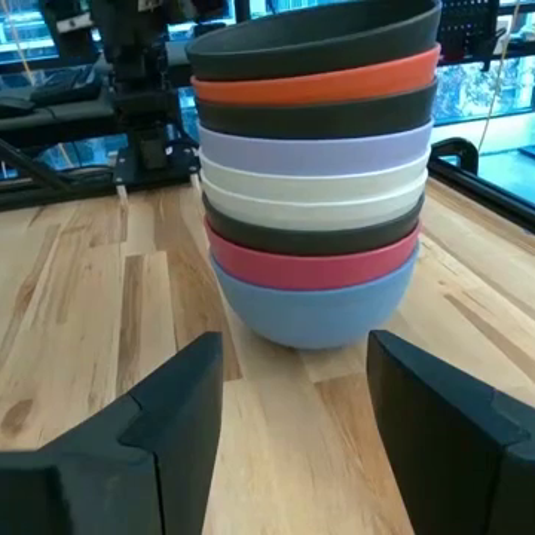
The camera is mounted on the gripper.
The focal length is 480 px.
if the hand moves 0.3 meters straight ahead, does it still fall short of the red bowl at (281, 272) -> No.
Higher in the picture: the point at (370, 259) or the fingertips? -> The point at (370, 259).
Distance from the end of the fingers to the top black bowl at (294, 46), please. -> 0.166 meters.
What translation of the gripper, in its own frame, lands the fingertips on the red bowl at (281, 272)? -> 0.004 meters right, 0.044 meters down, 0.162 meters forward.
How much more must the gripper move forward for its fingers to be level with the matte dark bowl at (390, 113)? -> 0.155 meters.
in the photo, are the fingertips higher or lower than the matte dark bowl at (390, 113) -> Lower.
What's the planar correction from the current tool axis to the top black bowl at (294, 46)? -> 0.007 meters right, 0.074 meters up.
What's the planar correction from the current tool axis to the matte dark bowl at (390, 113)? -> 0.056 meters right, 0.044 meters up.
